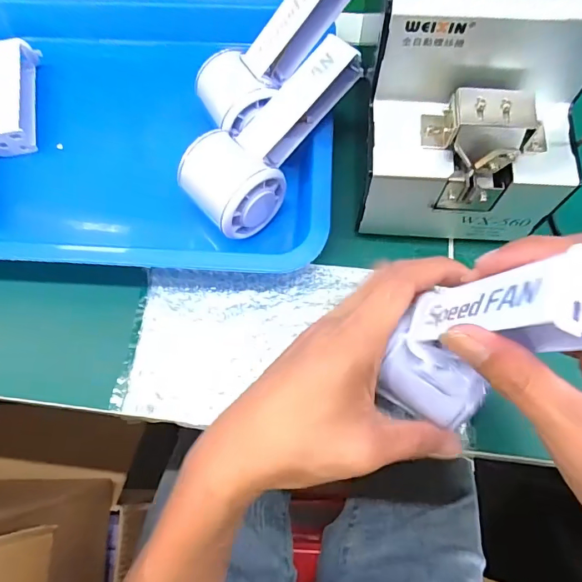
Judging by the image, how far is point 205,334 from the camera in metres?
0.310

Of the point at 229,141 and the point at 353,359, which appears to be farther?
the point at 229,141

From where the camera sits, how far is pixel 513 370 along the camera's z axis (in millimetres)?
174

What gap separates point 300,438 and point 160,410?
11.9cm

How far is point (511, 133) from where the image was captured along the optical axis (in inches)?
10.02

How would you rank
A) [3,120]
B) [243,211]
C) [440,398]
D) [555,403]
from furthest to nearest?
[3,120], [243,211], [440,398], [555,403]

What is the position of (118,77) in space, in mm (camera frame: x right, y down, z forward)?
(-171, -211, 442)

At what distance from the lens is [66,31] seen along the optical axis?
0.433m

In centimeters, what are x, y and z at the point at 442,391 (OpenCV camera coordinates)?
(8.2, 5.4, 24.2)

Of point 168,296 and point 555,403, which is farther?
point 168,296

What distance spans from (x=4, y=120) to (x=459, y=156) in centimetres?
35.9

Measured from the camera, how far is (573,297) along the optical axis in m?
0.149

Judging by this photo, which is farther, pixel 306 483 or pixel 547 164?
pixel 547 164

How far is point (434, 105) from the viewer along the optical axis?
28.0 centimetres

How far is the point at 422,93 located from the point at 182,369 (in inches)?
9.40

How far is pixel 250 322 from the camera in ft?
1.025

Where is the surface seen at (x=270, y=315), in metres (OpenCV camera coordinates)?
(-0.014, 0.017, 0.313)

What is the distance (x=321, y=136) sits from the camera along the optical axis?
13.17 inches

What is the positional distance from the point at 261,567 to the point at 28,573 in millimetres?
231

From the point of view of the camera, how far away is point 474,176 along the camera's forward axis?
27.0 centimetres

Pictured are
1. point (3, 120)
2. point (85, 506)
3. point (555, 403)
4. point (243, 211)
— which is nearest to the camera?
point (555, 403)

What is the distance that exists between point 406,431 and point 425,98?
20.6cm

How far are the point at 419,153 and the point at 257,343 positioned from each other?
16.1cm
